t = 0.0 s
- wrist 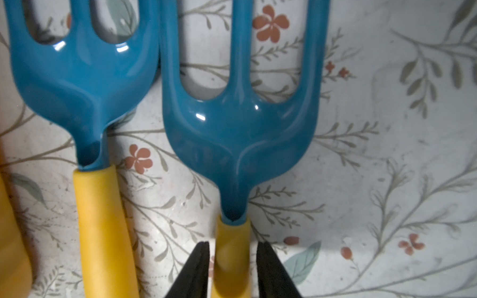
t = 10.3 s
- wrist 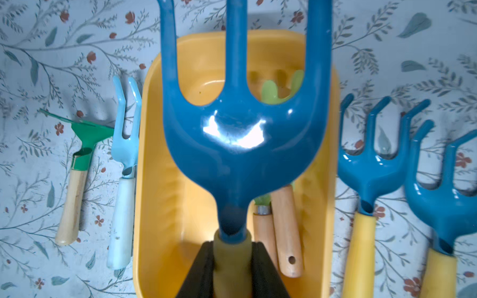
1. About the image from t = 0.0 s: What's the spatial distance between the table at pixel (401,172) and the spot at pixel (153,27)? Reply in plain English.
0.136 m
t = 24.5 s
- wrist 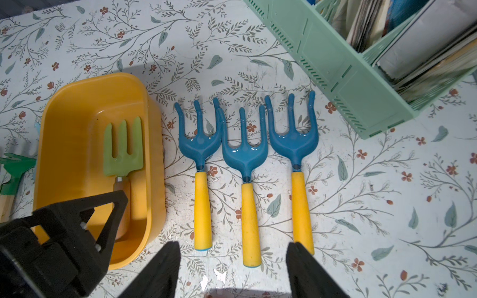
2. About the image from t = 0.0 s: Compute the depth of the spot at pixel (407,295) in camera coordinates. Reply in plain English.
Close to 0.107 m.
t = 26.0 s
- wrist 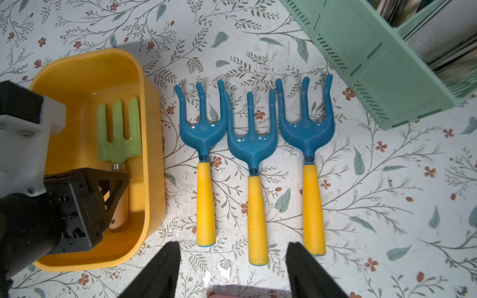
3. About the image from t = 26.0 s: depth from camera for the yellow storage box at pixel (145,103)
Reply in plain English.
0.222 m.
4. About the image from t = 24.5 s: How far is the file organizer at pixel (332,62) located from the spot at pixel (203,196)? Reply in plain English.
About 0.253 m, straight-line.
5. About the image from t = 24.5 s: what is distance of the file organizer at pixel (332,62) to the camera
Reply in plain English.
I'd estimate 0.244 m.
